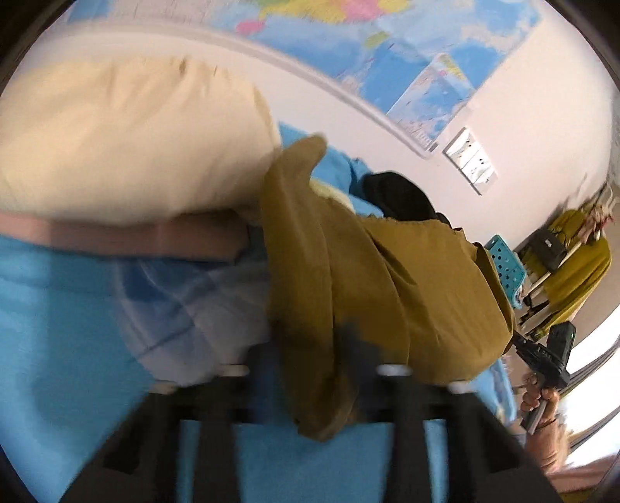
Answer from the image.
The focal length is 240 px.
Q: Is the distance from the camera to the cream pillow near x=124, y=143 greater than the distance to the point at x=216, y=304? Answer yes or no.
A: No
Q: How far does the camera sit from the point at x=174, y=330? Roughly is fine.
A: 5 inches
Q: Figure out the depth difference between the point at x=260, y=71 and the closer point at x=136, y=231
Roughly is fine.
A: 5 inches
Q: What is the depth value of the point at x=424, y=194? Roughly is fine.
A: 16 inches
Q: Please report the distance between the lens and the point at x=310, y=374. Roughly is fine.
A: 4 inches
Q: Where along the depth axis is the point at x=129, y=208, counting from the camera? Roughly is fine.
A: 4 inches
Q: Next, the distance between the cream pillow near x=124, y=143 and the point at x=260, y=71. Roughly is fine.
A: 11 inches
